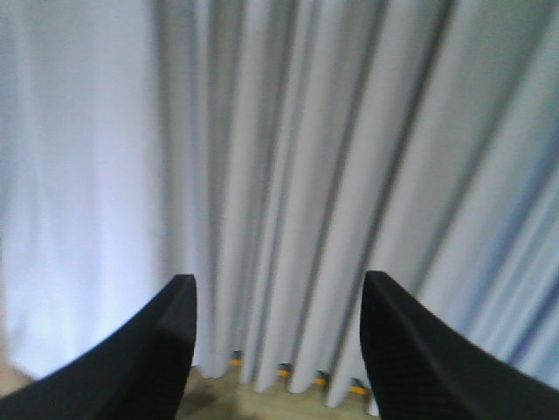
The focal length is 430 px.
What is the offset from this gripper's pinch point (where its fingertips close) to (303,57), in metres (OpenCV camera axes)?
(0.042, -0.282, 0.664)

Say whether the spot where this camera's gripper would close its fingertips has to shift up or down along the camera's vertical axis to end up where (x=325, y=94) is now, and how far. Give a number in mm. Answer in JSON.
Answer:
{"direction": "up", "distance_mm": 221}

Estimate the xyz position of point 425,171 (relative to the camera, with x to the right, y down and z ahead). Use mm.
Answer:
(292, -50, 867)

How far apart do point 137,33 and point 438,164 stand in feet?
2.023

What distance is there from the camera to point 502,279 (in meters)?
0.942

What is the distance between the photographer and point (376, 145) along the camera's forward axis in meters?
0.860

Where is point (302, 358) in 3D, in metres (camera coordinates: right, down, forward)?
(0.062, 0.454, 1.209)

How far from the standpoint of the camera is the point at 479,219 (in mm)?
902

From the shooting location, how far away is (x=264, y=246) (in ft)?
3.334

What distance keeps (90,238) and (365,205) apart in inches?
24.00

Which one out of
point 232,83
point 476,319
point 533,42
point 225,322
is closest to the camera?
point 533,42

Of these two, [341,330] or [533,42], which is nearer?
[533,42]

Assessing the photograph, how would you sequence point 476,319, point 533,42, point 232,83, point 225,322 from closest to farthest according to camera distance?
point 533,42 < point 232,83 < point 476,319 < point 225,322

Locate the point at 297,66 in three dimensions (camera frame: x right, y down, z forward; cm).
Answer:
(3.1, -23.8, 79.4)

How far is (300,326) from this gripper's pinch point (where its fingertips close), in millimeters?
1111

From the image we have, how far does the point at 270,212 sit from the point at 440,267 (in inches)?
15.69

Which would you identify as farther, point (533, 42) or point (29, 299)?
point (29, 299)

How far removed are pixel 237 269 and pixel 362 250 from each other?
12.28 inches

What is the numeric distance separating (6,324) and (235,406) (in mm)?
647

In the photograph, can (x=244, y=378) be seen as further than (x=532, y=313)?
Yes

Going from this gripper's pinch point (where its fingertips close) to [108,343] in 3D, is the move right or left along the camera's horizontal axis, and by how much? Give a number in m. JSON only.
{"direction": "left", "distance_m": 0.032}

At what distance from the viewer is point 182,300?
0.099 meters

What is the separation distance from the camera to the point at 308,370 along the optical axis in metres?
1.239

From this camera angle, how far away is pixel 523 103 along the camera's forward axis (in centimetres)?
77.3

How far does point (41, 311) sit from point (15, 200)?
27.1 cm

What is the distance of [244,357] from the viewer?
1.247m

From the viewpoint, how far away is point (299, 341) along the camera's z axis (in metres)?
1.191
